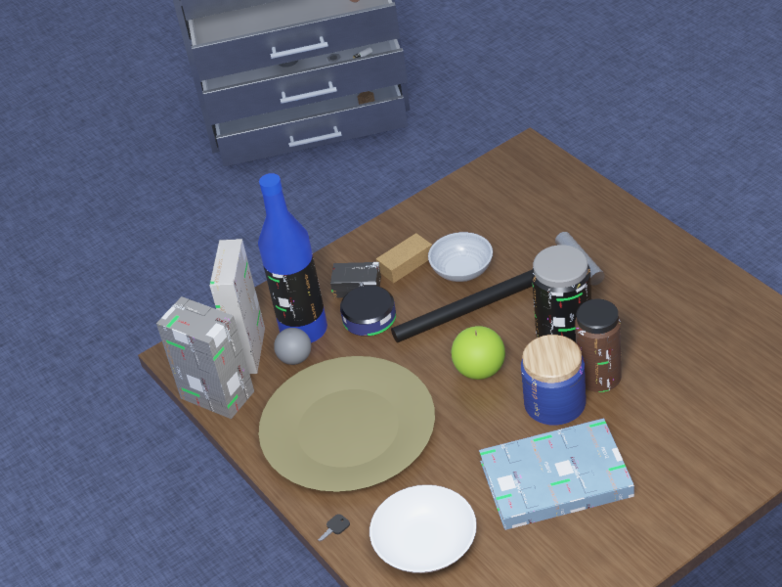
(1) Give an estimate of the distance between the can located at <368, 310> and the bottle located at <289, 265>. Tell me briefly.
Solution: My estimate is 17 cm.
(2) State how much farther from the camera the surface at <162, 93> is than the bottle located at <289, 265>. Tell me briefly.
Solution: 186 cm behind.
(3) So how far away from us is the jar located at <559, 290> in this picture? Tell me briefly.
Solution: Its depth is about 212 cm.
(4) Estimate the distance that separates the surface at <781, 369> and the hammer located at <484, 297>. Tell me briefly.
Solution: About 46 cm, straight-line.
(5) Q: distance between the surface at <473, 273> and the jar located at <559, 290>? Tell me briefly.
Solution: Estimated: 23 cm.
(6) Say the depth of the hammer located at <484, 297>. Tell me briefly.
Solution: Close to 229 cm.
